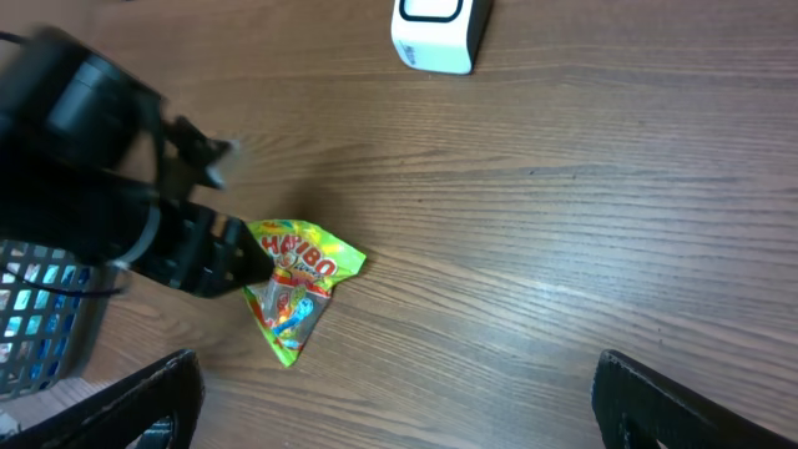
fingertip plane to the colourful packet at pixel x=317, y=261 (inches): 12.7
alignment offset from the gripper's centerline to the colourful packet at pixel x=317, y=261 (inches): 3.5 to the left, 6.2 down
